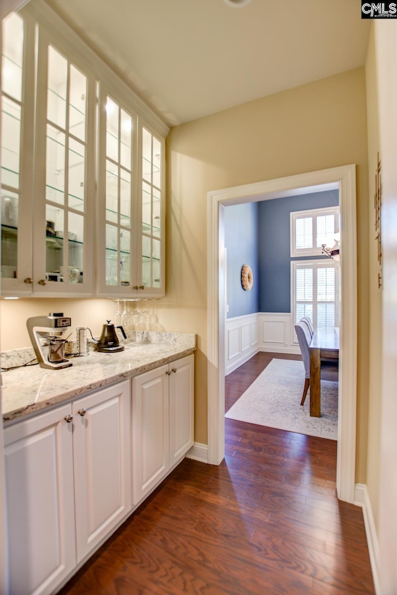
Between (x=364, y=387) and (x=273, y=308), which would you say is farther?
(x=273, y=308)

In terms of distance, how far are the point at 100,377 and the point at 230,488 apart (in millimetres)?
1345

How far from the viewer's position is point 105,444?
4.77 feet

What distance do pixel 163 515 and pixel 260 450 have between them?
3.55 ft

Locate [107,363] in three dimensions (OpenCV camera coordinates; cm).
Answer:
(-58, 42, 176)

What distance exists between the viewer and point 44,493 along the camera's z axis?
115cm

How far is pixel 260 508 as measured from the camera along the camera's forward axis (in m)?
1.81

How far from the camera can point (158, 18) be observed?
156 cm

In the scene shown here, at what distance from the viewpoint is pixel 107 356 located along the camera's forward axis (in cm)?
197

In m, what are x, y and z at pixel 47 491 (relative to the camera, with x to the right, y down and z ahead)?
(-0.63, 0.81, 1.16)

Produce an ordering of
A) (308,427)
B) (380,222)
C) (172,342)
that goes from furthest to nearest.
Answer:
(308,427) → (172,342) → (380,222)

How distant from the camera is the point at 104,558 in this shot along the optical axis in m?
1.46

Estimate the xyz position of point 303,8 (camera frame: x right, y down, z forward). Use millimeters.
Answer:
(571, -1568, 1502)

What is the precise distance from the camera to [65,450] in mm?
1242

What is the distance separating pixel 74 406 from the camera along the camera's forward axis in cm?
129

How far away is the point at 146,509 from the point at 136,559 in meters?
0.36

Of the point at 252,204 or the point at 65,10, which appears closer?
the point at 65,10

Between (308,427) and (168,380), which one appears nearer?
(168,380)

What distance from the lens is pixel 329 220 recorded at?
6418 millimetres

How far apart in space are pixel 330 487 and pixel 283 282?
17.5 feet

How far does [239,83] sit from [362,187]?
1168mm

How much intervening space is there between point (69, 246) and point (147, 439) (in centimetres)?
130

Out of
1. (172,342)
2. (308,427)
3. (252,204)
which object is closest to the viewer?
(172,342)
